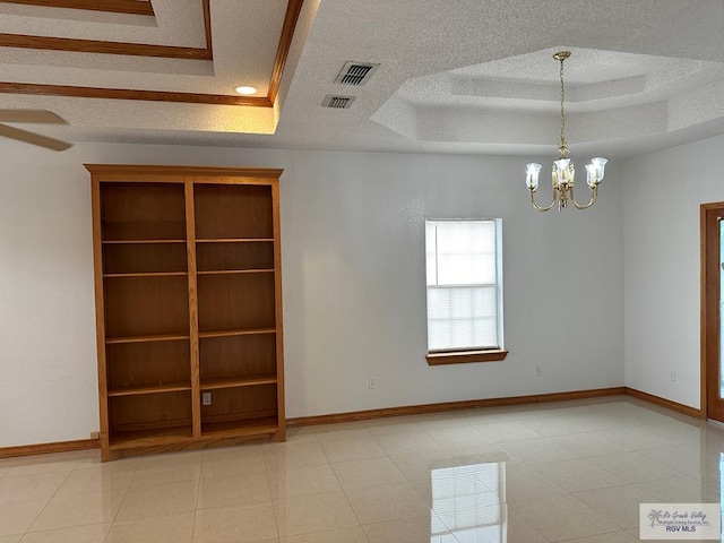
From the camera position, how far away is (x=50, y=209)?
422 cm

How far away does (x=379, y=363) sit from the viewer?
16.5 ft

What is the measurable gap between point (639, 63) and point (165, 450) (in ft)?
15.9

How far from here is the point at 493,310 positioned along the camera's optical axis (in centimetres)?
539

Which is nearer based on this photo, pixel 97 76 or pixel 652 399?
pixel 97 76

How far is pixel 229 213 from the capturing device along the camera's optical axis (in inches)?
181

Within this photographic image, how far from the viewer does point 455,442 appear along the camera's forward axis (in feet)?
14.2

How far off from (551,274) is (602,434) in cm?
174

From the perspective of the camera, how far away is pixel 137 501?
3.37 metres

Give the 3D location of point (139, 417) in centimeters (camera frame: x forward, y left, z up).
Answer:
(444, 196, -129)

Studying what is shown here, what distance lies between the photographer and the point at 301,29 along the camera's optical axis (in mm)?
2512

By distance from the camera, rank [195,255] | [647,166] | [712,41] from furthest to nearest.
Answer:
[647,166] > [195,255] > [712,41]

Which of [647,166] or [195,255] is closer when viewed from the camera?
[195,255]

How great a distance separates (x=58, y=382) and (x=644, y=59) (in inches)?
208

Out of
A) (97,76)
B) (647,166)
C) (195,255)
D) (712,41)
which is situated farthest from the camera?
(647,166)

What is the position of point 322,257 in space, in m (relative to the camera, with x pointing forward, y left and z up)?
(4.84, 0.38, 0.14)

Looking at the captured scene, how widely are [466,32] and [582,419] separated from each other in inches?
155

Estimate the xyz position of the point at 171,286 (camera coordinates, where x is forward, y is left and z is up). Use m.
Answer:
(4.45, 1.69, -0.14)

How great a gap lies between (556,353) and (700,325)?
1.37 m

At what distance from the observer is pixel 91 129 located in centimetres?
386

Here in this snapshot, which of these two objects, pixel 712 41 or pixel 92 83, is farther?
pixel 92 83

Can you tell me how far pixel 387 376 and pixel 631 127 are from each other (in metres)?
3.26

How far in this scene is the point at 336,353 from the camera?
4.89 metres
